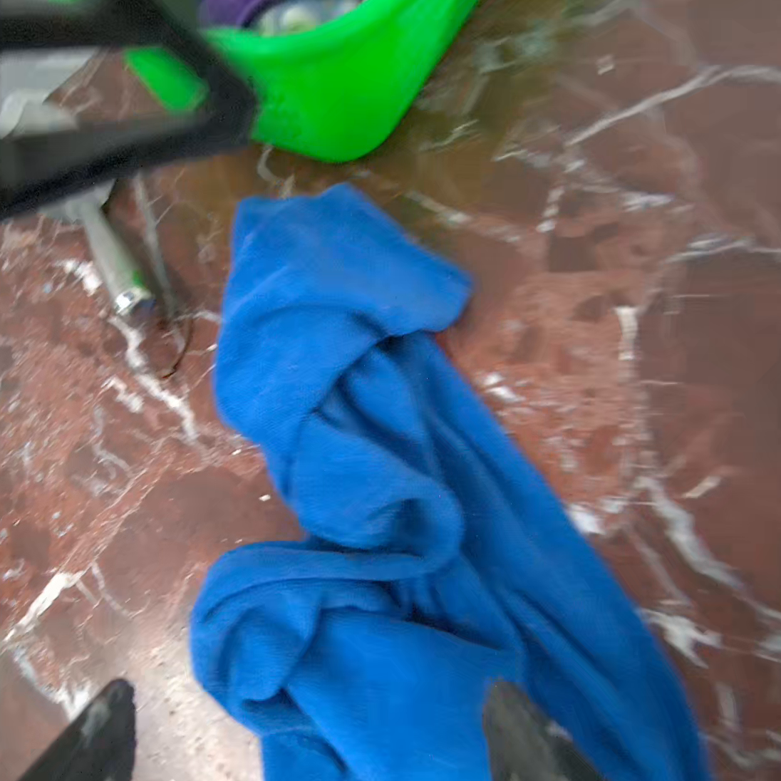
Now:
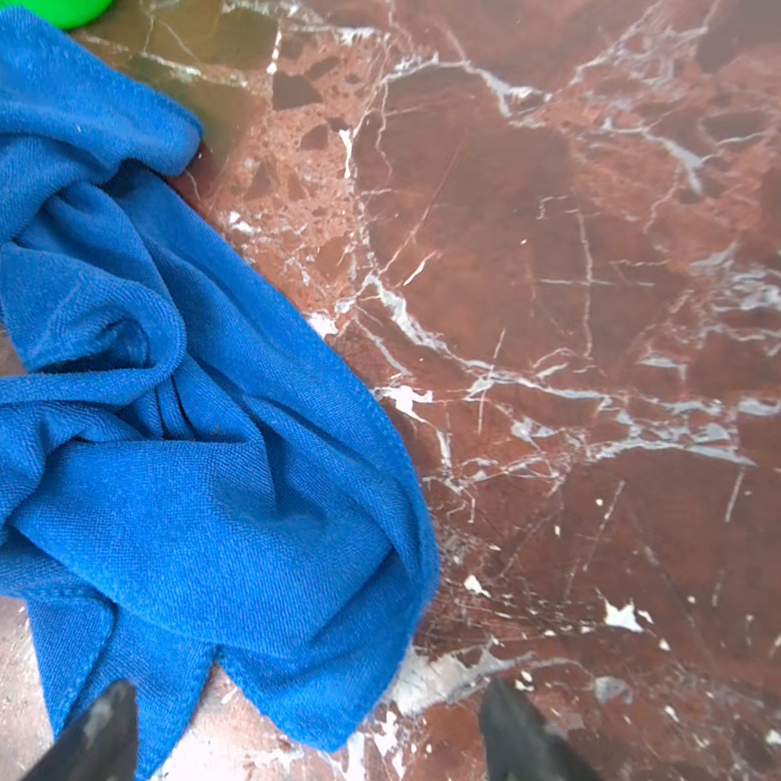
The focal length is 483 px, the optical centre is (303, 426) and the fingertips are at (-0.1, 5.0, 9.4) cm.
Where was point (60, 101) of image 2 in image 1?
[366, 277]
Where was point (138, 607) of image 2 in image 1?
out of view
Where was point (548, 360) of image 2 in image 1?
out of view
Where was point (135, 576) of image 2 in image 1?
[390, 769]
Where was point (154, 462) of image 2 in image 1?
[418, 653]
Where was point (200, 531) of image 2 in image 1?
[459, 745]
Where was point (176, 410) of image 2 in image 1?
[427, 584]
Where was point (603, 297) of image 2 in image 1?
out of view
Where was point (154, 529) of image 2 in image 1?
[413, 726]
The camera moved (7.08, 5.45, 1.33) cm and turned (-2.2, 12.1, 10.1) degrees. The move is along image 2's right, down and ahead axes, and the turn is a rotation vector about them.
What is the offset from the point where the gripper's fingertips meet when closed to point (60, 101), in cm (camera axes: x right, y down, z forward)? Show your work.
In image 1: (366, 277)
Lens distortion: small
Corrected for the turn = (366, 277) rotated by (2.2, -12.1, -10.1) degrees = (235, 257)
Disparity in x = 235 - 60 = 175 px
Pixels from centre = 235 - 303 = -68 px
Depth = (focal length * move right - pixels from centre * move ahead) / disparity = (483 * 7.08 - (-68) * 1.33) / 175 = (3419.64 - (-90.44)) / 175 = 3510.08 / 175 = 20.1 cm
Right of the camera ~ -10.1 cm
Down from the camera ~ -12.7 cm
From the fingertips = (right, down, depth) - fingertips = (-10.1, -12.7, 20.1) - (-0.1, 5.0, 9.4) = (-10.0, -17.7, 10.7) cm
Between the fingers? no
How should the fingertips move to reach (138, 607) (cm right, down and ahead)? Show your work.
In image 1: out of view, so can't triangulate
Depth by eye ~ 17.1 cm
Right of the camera ~ -5.8 cm
Down from the camera ~ 6.0 cm
From the fingertips = (right, down, depth) - fingertips = (-5.8, 6.0, 17.1) - (-0.1, 5.0, 9.4) = (-5.7, 1.0, 7.7) cm
Between the fingers? no
